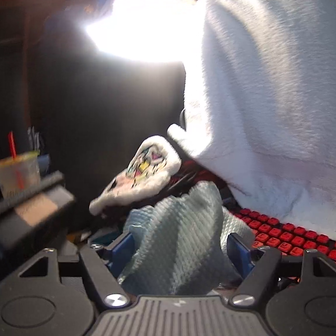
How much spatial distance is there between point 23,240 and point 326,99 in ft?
1.05

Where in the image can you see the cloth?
[176, 236]

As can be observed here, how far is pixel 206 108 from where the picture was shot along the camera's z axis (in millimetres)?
325

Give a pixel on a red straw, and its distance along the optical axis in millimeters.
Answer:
(12, 145), 280 millimeters

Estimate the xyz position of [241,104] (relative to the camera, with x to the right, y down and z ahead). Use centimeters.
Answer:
(11.2, -10.0, 31.3)

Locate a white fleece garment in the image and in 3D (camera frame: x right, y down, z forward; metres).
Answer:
(299, 90), at (0.164, -0.103, 0.228)

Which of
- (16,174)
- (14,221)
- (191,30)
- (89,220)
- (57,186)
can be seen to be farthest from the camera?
(89,220)

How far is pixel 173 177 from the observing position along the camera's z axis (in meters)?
0.36

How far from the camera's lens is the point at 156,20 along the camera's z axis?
41.8cm

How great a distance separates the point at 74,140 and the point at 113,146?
81 mm

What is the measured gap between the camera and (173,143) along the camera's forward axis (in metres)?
0.40

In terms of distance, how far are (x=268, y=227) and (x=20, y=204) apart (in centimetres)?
28.7

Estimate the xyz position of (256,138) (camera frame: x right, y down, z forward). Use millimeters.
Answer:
(135, -48, 315)

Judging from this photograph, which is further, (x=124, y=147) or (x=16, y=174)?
(x=124, y=147)

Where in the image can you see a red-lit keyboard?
(328,253)

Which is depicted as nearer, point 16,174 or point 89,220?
point 16,174

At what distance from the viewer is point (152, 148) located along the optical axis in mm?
380

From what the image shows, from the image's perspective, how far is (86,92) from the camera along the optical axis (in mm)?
387

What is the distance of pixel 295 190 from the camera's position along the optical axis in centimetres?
29.6

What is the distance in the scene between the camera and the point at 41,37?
0.32 metres

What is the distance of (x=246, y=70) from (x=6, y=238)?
1.095 feet
